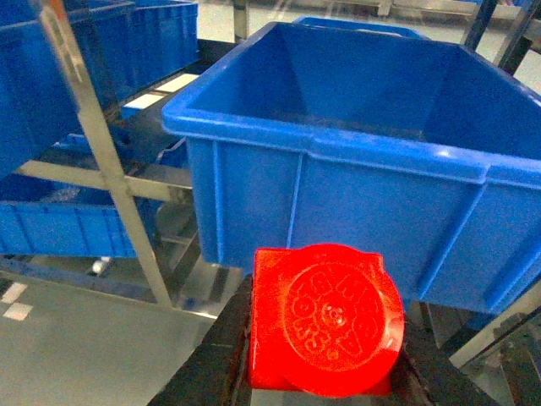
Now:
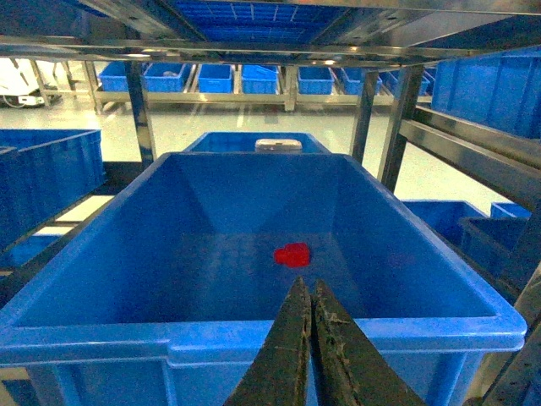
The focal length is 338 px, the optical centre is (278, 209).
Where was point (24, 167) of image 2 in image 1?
[138, 24]
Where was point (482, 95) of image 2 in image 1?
out of view
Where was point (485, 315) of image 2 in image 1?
out of view
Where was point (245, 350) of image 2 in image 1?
[380, 153]
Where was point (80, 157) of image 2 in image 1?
[180, 28]
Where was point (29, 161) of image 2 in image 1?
[141, 20]
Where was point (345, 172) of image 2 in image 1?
[456, 62]
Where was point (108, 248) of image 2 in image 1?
[234, 84]
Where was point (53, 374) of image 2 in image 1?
[212, 148]
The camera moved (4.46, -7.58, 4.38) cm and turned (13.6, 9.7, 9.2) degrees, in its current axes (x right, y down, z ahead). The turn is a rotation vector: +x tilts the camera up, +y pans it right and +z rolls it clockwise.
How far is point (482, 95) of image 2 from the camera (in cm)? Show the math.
Same point in image 1: out of view, so can't triangulate
Estimated depth ≈ 84.4 cm
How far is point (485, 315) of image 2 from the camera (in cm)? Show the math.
Same point in image 1: out of view, so can't triangulate
Estimated depth ≈ 24.7 cm
